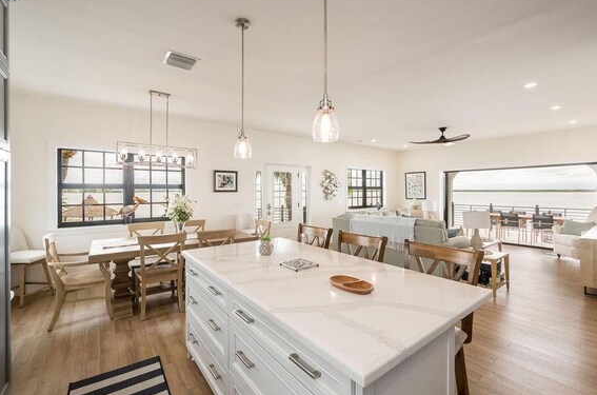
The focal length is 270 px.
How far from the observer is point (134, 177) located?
4556mm

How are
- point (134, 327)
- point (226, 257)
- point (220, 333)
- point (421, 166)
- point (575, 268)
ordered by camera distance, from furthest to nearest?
point (421, 166)
point (575, 268)
point (134, 327)
point (226, 257)
point (220, 333)

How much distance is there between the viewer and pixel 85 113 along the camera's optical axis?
411 centimetres

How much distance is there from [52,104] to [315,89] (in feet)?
12.5

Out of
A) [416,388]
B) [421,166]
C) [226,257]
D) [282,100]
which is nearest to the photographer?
[416,388]

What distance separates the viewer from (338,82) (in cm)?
333

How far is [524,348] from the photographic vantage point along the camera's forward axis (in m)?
2.52

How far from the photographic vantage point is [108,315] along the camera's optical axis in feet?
10.2

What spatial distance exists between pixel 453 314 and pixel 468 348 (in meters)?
1.85

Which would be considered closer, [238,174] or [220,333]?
[220,333]

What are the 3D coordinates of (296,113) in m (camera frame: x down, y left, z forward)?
(-1.43, 0.04, 4.59)

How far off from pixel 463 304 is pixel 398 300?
280 millimetres

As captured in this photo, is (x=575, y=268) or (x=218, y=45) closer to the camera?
(x=218, y=45)

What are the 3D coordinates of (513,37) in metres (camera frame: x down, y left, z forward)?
(-1.38, -1.84, 2.34)

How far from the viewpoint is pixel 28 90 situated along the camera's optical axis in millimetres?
3543

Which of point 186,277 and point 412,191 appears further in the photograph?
point 412,191

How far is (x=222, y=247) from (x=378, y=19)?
7.43ft

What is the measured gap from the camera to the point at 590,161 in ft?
18.5

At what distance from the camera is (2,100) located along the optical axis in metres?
1.74

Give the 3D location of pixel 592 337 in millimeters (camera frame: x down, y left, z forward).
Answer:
(1325, -2791, 2685)

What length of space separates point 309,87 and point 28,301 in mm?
4537

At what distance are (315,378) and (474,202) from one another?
31.1ft

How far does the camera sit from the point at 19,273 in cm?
339
